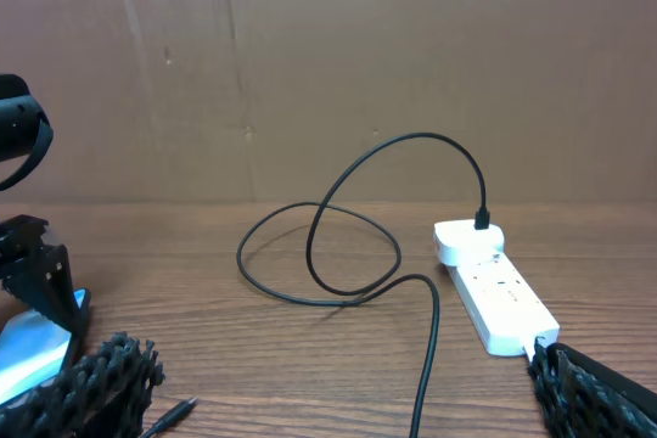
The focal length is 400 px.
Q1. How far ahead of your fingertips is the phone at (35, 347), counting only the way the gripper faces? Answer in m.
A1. 0.183 m

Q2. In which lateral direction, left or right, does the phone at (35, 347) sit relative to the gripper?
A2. left

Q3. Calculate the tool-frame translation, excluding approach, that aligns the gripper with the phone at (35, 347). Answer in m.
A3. 0.269 m left; 0.168 m down

